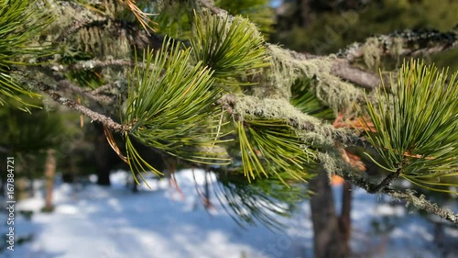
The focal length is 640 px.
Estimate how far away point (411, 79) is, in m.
0.603
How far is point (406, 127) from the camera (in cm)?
60.3
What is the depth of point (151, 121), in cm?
61.6
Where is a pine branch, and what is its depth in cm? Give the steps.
Pixel: (80, 107)
Edges: (29, 81), (127, 130)
Size in pixels = sqrt((127 - 29)^2 + (130 - 81)^2) = 110 px
True size ≈ 11.0 cm
Depth = focal length * true size / size in pixels = 640 * 11.0 / 110 = 64.0 cm
